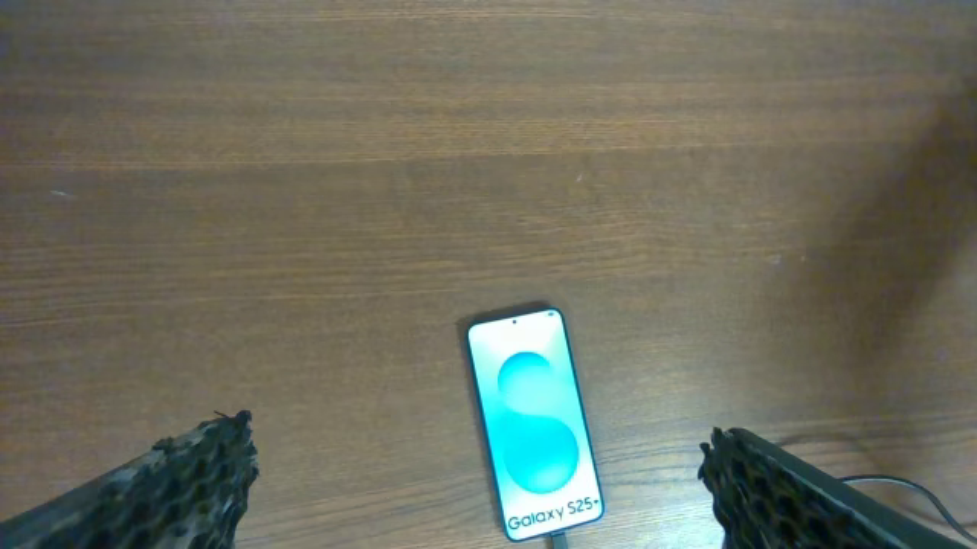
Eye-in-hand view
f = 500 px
The along-axis distance from the fingertips to the phone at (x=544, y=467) works out to 7.5 inches.
The arm's lateral step to align the jaws with the phone is 1.6 inches right.
To point straight at the phone, the robot's hand shifts in its camera picture down.
